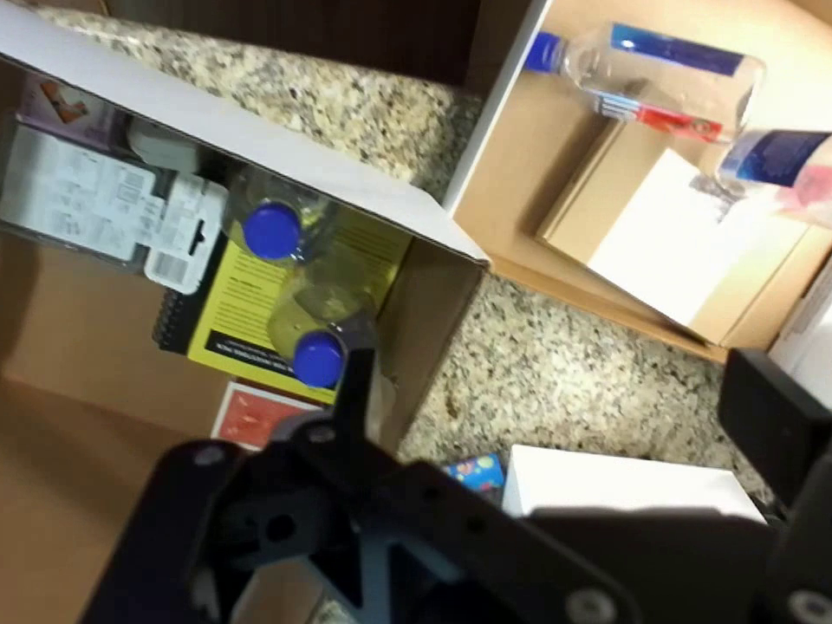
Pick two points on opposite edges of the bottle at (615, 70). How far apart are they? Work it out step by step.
Actual size ~ 17.3 cm
Opposite edges: (530, 49), (748, 104)
Apparent size = sqrt((748 - 530)**2 + (104 - 49)**2) = 225 px
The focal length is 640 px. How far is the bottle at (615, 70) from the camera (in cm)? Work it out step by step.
Distance = focal length * actual size / apparent size = 640 * 17.3 / 225 = 49.2 cm
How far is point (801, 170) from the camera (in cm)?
46.1
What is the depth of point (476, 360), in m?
0.641
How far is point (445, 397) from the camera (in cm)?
65.1
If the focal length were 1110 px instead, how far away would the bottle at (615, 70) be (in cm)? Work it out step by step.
Distance = focal length * actual size / apparent size = 1110 * 17.3 / 225 = 85.3 cm
